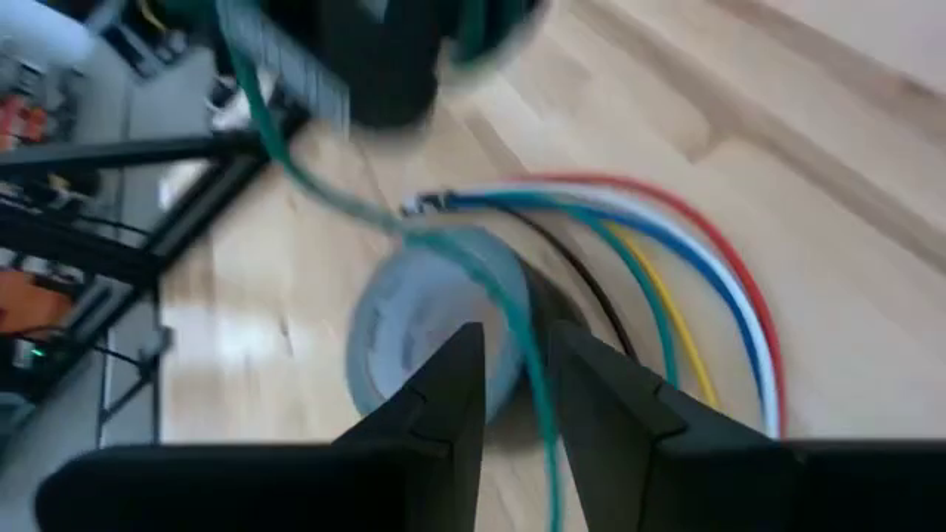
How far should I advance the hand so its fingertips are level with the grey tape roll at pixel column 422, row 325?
About 0.15 metres.

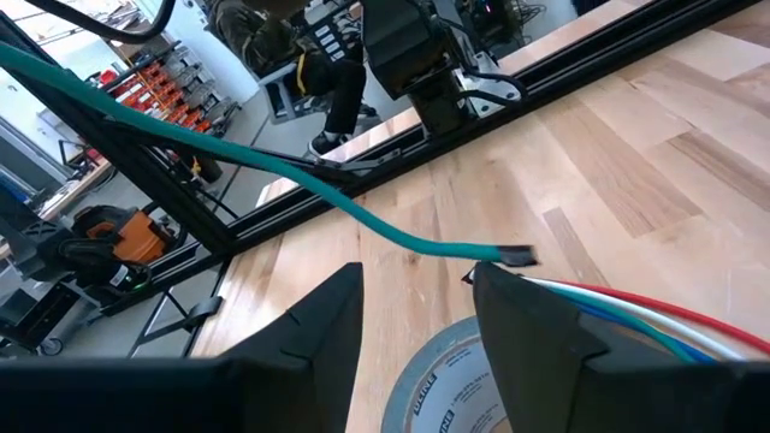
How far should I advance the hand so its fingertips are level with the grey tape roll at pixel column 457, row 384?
About 0.05 metres.

